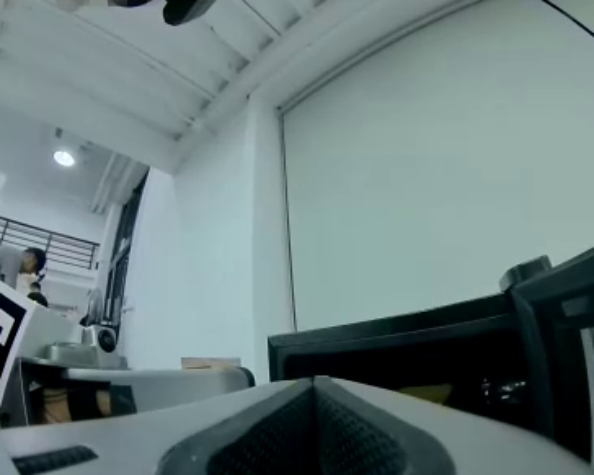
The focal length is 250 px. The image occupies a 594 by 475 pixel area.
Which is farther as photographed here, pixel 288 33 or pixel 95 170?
pixel 95 170

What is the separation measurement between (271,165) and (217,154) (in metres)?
0.564

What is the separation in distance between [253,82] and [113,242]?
20.372ft

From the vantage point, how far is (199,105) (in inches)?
80.80

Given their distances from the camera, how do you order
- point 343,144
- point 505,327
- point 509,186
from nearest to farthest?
1. point 505,327
2. point 509,186
3. point 343,144

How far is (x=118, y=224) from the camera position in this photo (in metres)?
5.970

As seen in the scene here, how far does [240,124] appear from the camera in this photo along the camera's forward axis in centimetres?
169.3

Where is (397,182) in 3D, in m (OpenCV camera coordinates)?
(0.430, -0.245, 1.007)

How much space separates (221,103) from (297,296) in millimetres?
1648

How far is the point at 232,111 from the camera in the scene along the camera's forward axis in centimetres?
189.9

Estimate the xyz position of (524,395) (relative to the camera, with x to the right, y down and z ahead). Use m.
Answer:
(0.222, 0.152, 0.155)

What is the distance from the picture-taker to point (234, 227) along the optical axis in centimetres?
130.2

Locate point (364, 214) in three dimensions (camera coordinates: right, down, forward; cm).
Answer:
(30.0, -10.4, 106.8)

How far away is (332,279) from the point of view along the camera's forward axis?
3.540ft

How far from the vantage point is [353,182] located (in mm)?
1163

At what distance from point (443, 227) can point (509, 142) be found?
43.4cm

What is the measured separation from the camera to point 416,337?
235mm

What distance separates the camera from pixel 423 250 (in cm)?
85.2

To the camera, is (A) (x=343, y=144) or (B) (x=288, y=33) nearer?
(A) (x=343, y=144)

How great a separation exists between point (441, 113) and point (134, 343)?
2.885m

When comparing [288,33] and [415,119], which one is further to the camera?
[288,33]

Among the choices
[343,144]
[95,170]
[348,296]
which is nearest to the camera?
[348,296]

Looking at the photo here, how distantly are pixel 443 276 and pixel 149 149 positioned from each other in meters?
2.627
